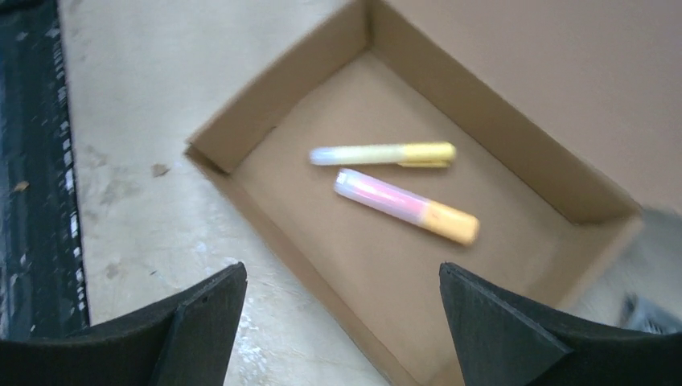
1. Would the robot find the orange highlighter located at (450,223) narrow enough for its fingers, which open to 5 cm?
yes
2. In the image, going from the box located at (365,86) to the orange highlighter located at (450,223), is the direction up or down?
down
3. which way would the orange highlighter located at (450,223) have to go, left or right, to be in the middle of the frame horizontally?
left
4. Which way in the image, up or down, should the robot move the box located at (365,86) to put it at the yellow highlighter located at (429,154)?
down
